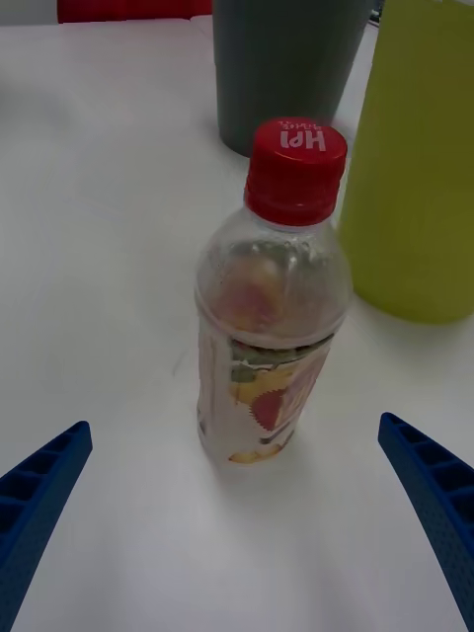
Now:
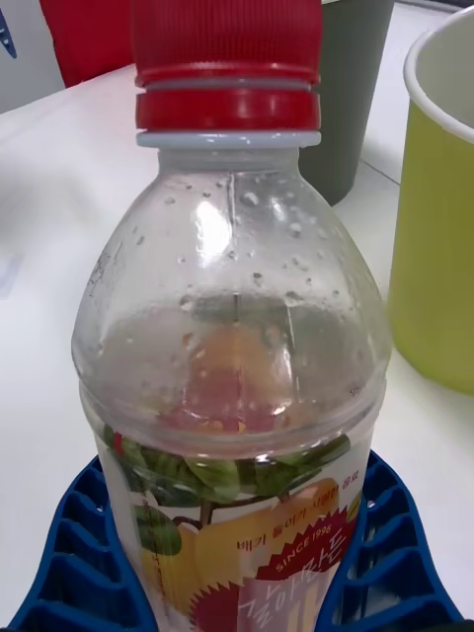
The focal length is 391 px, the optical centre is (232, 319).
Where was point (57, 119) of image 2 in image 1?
[45, 45]
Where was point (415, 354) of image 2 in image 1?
[355, 271]
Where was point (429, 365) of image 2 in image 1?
[365, 281]
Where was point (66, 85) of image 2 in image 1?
[60, 23]
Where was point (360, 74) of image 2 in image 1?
[345, 25]
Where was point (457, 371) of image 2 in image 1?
[390, 284]
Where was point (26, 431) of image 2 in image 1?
out of view
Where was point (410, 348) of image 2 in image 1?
[351, 266]
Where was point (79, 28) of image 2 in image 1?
out of view
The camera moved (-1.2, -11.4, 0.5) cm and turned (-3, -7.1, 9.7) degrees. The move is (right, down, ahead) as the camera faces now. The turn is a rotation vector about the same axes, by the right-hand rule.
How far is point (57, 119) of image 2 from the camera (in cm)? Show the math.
Match in image 1: (45, 45)
Lens distortion: small
Corrected for the turn = (45, 45) rotated by (3, 7.1, -9.7) degrees = (53, 62)
Disparity in y = 62 - 119 = -57 px
Pixels from centre = 62 - 319 = -257 px
Depth = (focal length × move down - pixels from centre × move ahead) / disparity = (391 × (-11.4) - (-257) × 0.5) / (-57) = (-4457.4 - (-128.5)) / (-57) = -4328.9 / (-57) = 75.9 cm
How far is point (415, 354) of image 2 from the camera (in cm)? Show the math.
Match in image 1: (355, 271)
Lens distortion: small
Corrected for the turn = (355, 271) rotated by (3, 7.1, -9.7) degrees = (400, 222)
Disparity in y = 222 - 354 = -132 px
Pixels from centre = 222 - 319 = -97 px
Depth = (focal length × move down - pixels from centre × move ahead) / disparity = (391 × (-11.4) - (-97) × 0.5) / (-132) = (-4457.4 - (-48.5)) / (-132) = -4408.9 / (-132) = 33.4 cm
